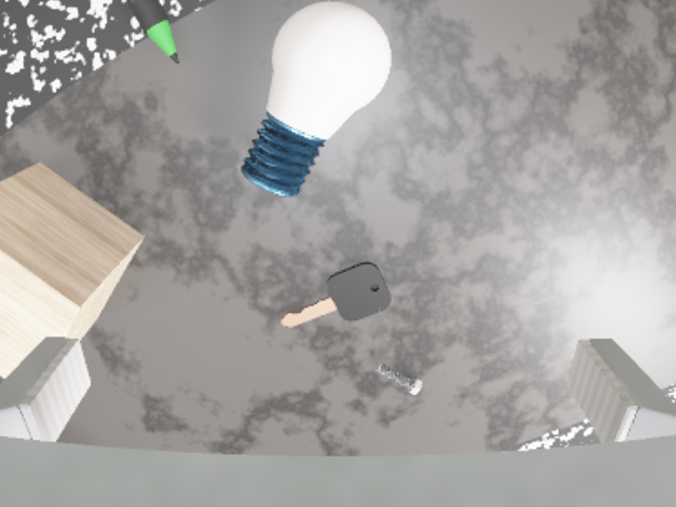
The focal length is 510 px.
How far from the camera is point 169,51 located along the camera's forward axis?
19.2 centimetres

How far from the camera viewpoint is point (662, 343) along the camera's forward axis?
0.823ft

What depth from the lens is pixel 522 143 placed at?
212 millimetres

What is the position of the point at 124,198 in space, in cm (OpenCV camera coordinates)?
(-9.9, -2.7, 22.4)

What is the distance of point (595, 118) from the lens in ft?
0.677

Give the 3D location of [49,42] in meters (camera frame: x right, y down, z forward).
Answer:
(-0.128, -0.099, 0.195)

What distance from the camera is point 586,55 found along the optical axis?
19.6cm

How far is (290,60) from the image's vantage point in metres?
0.165

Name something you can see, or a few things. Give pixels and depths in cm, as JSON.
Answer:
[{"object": "key", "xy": [348, 296], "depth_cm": 23.9}, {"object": "block", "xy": [24, 267], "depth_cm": 16.1}, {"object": "bulb", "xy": [316, 89], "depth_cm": 16.8}, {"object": "bolt", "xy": [399, 379], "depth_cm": 25.4}]

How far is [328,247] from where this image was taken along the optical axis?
233mm

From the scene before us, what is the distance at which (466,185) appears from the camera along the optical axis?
0.221m
